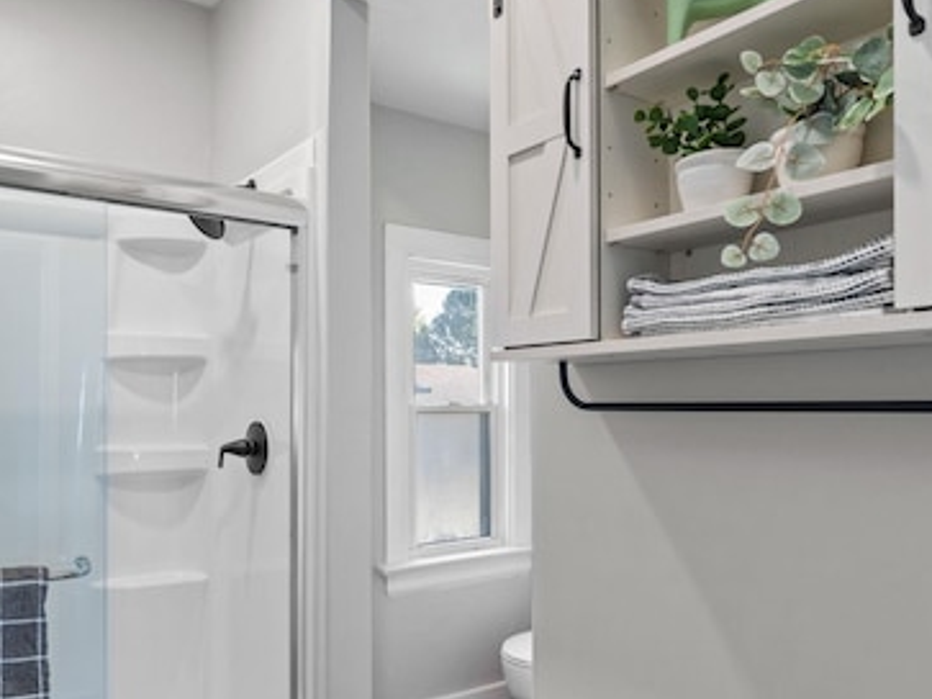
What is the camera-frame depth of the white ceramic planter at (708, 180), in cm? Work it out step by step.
Opposite edges: (677, 192), (753, 176)
Real span across the view ~ 9.6 cm
Span in the image = sqrt((753 - 677)**2 + (192 - 176)**2) = 78 px
Focal length ~ 760 px
Depth = focal length * real span / span in the image = 760 * 9.6 / 78 = 93.5 cm
